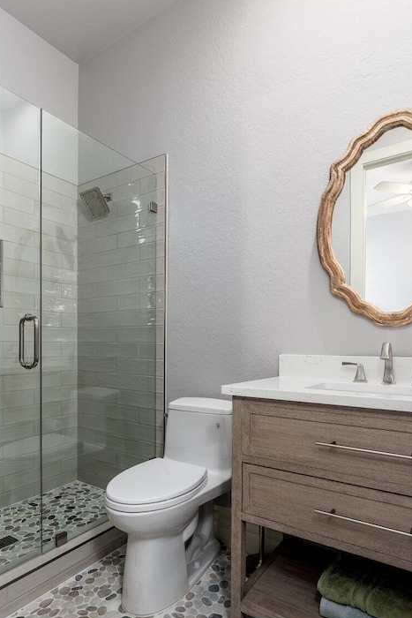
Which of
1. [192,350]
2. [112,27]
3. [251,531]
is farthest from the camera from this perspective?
[112,27]

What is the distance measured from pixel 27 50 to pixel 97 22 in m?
0.44

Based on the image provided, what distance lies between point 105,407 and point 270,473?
124 cm

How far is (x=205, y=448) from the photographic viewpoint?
180cm

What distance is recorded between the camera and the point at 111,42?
8.52 feet

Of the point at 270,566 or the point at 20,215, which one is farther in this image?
the point at 20,215

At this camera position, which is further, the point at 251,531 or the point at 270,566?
the point at 251,531

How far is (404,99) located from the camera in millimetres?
1596

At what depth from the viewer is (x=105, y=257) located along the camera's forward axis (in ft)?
7.42

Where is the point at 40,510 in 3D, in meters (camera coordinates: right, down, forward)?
(-0.80, 0.97, 1.76)

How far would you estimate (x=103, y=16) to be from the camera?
2.40 m

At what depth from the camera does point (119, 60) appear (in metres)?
2.55

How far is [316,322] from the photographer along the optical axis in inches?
67.6

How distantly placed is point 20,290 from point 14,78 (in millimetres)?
1294

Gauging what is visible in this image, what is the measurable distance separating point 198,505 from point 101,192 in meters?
1.73

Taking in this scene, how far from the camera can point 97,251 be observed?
7.40 ft

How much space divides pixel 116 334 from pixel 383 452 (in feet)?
5.12

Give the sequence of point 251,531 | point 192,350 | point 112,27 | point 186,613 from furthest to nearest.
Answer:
point 112,27 → point 192,350 → point 251,531 → point 186,613

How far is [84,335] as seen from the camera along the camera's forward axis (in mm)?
2217

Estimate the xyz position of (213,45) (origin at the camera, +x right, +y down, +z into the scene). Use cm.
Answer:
(3, -132, 214)

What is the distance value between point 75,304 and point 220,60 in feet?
4.80

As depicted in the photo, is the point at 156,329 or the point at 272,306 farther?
the point at 156,329

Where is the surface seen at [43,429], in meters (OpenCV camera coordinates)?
(-0.85, 0.63, 1.97)
